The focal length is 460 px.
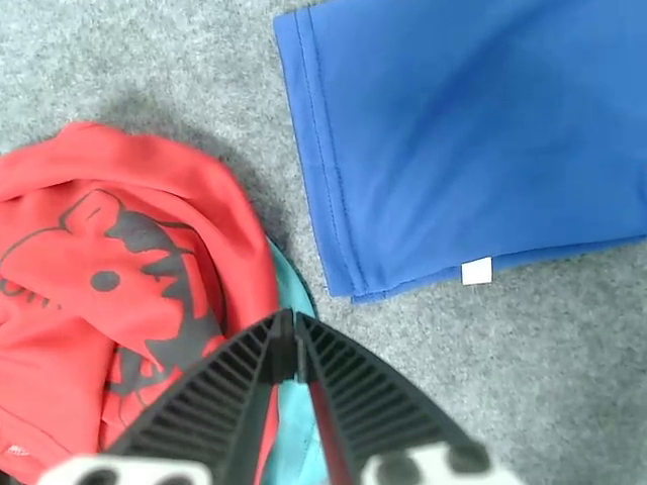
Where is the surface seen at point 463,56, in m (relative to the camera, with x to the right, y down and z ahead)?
(0.067, -0.089, 0.219)

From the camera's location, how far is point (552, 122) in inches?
8.59

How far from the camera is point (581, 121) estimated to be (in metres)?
0.216

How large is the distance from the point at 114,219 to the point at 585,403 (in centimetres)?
24.6

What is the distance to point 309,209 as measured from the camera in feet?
0.790

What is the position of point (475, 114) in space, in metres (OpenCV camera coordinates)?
(0.075, -0.063, 0.223)

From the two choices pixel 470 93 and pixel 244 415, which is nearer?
pixel 244 415

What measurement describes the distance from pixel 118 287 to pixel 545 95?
0.210 metres

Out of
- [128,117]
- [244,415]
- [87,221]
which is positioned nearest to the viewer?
[244,415]

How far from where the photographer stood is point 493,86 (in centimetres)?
22.0

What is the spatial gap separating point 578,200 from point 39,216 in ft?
0.805

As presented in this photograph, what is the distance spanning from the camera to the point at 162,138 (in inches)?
8.94

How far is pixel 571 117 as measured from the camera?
21.7cm

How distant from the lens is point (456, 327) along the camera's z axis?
240 millimetres

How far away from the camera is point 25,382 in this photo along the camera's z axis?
0.205 m

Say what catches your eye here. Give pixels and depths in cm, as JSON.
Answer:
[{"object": "red shirt", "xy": [111, 264], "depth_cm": 18.9}, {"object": "teal shirt", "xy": [292, 292], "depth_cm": 24.1}, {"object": "white tag", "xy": [475, 272], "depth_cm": 23.4}]

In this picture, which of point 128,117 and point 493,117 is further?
point 128,117

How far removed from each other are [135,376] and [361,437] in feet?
0.473
